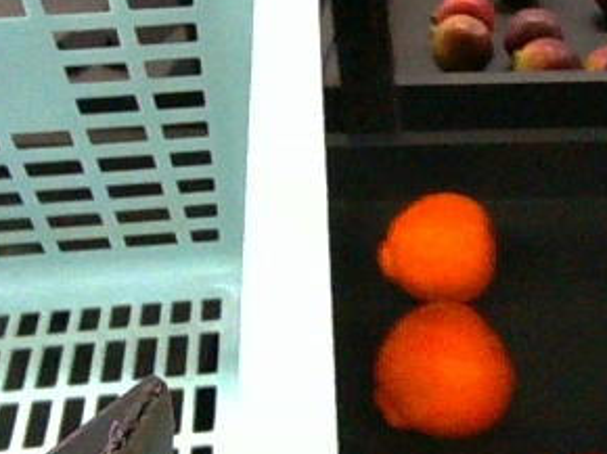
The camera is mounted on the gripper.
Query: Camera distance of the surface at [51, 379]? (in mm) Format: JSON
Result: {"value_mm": 390}
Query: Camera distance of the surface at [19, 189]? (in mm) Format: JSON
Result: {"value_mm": 385}
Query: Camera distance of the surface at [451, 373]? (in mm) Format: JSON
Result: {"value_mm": 459}
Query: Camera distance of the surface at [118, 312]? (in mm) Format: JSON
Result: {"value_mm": 406}
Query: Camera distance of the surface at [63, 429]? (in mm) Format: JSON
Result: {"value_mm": 367}
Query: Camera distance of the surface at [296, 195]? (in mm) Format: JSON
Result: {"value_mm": 193}
